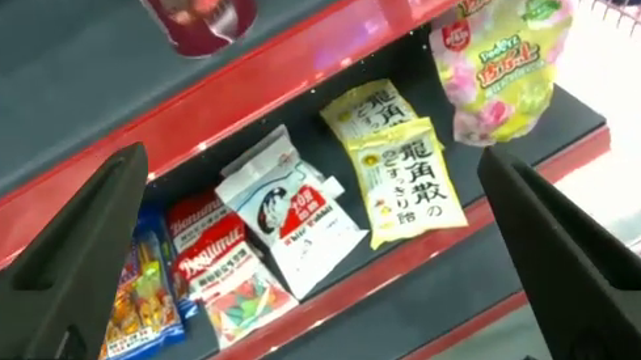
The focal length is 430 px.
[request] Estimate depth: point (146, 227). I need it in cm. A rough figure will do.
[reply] 70
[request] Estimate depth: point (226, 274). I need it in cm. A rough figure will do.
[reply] 62
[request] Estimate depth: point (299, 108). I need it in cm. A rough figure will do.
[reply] 75
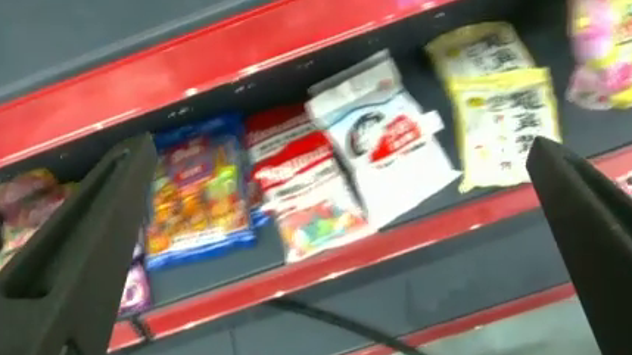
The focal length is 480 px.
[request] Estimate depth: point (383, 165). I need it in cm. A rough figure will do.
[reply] 68
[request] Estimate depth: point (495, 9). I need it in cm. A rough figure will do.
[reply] 78
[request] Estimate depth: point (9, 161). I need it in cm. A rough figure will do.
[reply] 35
